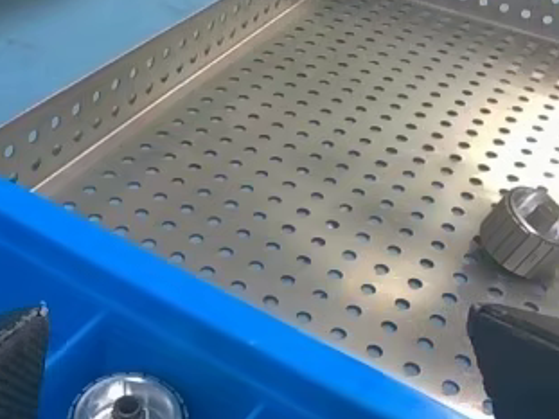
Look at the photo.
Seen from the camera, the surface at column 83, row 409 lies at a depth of nineteen centimetres.
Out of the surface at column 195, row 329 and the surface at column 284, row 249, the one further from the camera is the surface at column 284, row 249.
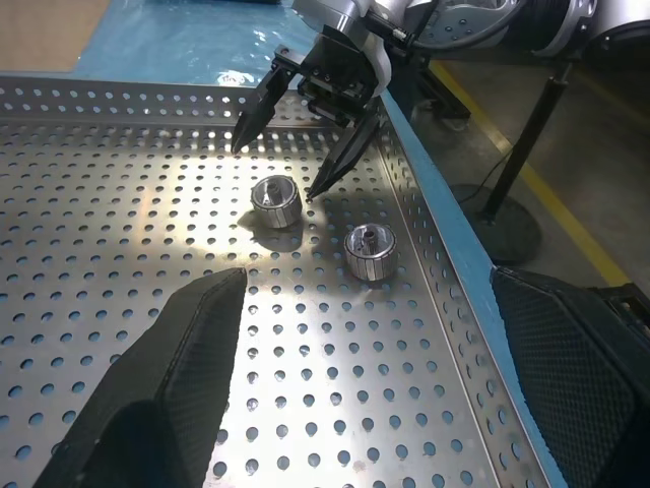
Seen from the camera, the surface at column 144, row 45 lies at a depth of forty-seven centimetres.
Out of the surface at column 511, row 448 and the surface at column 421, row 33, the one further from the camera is the surface at column 421, row 33.
